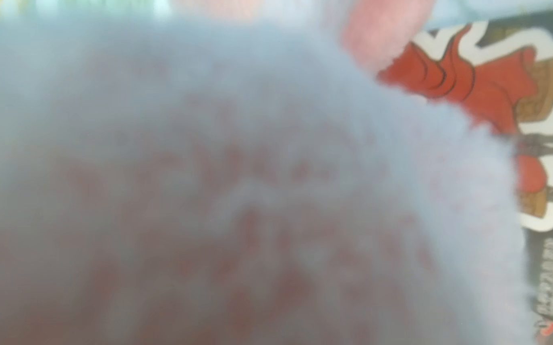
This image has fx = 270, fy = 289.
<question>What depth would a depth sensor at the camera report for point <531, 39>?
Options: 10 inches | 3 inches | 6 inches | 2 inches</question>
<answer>3 inches</answer>
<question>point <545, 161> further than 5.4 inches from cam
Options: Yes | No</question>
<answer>No</answer>
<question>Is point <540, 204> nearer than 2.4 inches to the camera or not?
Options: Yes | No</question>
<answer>No</answer>
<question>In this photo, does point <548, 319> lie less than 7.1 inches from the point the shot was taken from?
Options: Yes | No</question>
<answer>Yes</answer>
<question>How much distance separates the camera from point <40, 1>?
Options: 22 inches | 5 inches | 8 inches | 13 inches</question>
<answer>8 inches</answer>
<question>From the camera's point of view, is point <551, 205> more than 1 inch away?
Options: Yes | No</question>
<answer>Yes</answer>
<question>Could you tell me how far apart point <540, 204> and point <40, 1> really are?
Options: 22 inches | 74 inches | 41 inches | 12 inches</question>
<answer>12 inches</answer>
